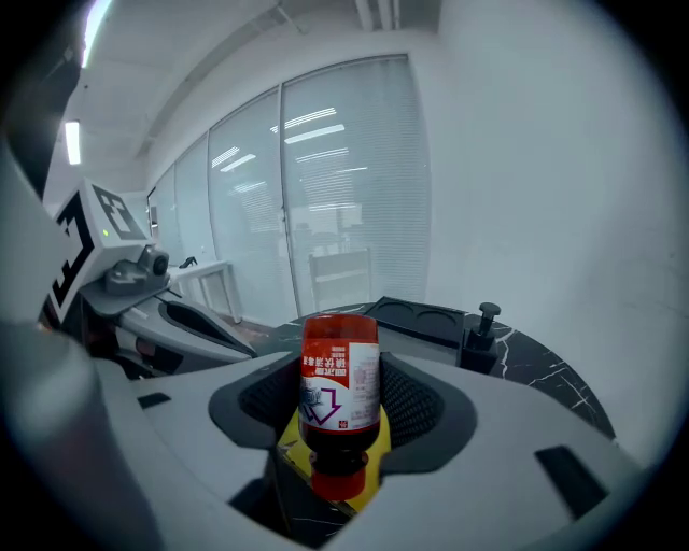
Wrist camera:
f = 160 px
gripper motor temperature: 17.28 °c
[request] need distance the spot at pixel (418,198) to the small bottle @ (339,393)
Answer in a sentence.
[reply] As the crow flies, the spot at pixel (418,198) to the small bottle @ (339,393) is 1.157 m.
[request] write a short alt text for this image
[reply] a gripper holds an upside-down bottle near a black marbled table.
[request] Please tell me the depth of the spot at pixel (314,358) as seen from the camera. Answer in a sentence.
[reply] The z-distance from the camera to the spot at pixel (314,358) is 0.075 m.
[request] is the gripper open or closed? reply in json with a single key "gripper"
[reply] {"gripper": "closed"}
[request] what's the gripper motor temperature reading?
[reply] 17.28 °c
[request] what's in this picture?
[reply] a wrist-style camera view of gripper jaws around an upside-down reddish-brown bottle with a red cap, over a dark round table in a white room with glass partitions.
